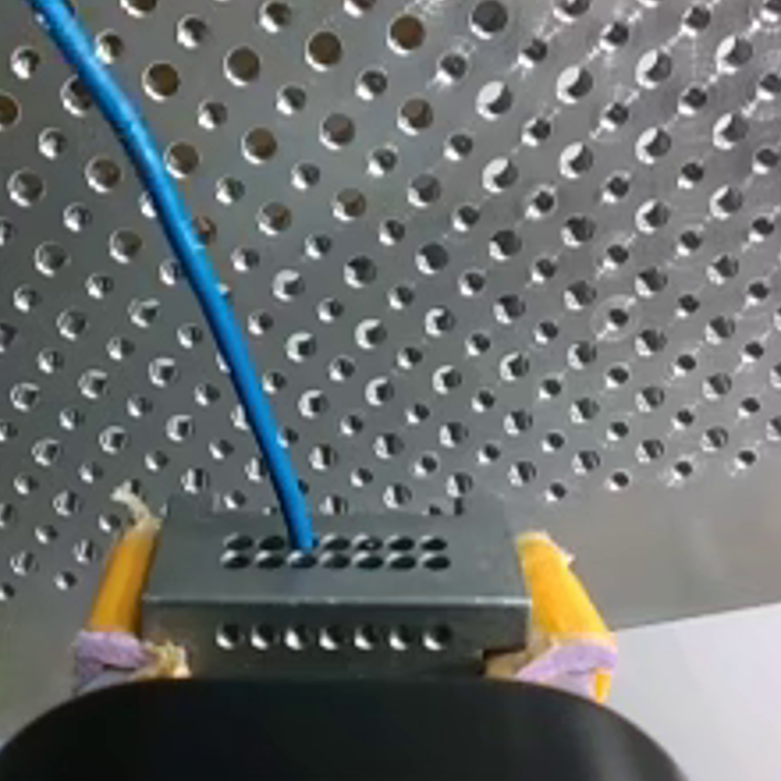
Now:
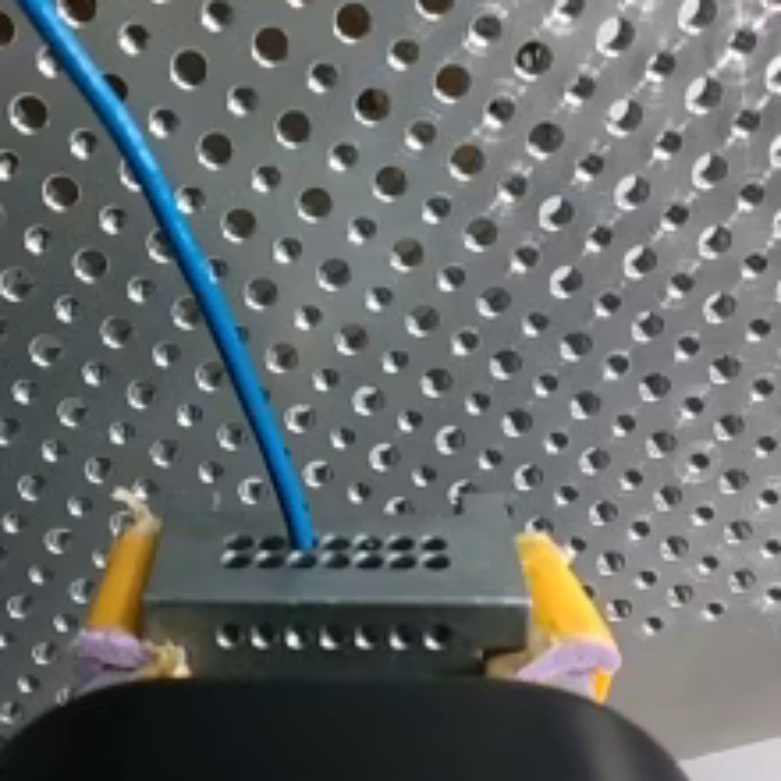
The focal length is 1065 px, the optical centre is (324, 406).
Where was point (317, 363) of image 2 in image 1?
[223, 169]
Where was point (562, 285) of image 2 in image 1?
[492, 107]
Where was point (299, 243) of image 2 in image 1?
[210, 25]
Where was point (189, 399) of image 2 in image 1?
[81, 197]
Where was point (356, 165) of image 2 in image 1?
out of view
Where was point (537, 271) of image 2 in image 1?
[467, 85]
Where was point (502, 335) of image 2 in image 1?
[424, 156]
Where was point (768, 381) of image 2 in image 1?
[698, 235]
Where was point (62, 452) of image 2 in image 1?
out of view
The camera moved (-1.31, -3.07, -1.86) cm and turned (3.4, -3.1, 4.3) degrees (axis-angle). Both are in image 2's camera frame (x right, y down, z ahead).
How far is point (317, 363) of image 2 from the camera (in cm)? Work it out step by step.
Match in image 1: (223, 169)
Lens distortion: small
Corrected for the turn = (223, 169) rotated by (-3.4, 3.1, -4.3) degrees = (267, 241)
Disparity in y = 241 - 363 = -122 px
Pixels from centre = 241 - 406 = -165 px
Depth = (focal length * move down - pixels from centre * move ahead) / disparity = (1065 * (-3.07) - (-165) * (-1.86)) / (-122) = (-3269.55 - 306.9) / (-122) = -3576.45 / (-122) = 29.3 cm
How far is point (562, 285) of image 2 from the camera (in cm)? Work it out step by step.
Match in image 1: (492, 107)
Lens distortion: small
Corrected for the turn = (492, 107) rotated by (-3.4, 3.1, -4.3) degrees = (528, 158)
Disparity in y = 158 - 285 = -127 px
Pixels from centre = 158 - 406 = -248 px
Depth = (focal length * move down - pixels from centre * move ahead) / disparity = (1065 * (-3.07) - (-248) * (-1.86)) / (-127) = (-3269.55 - 461.28) / (-127) = -3730.83 / (-127) = 29.4 cm
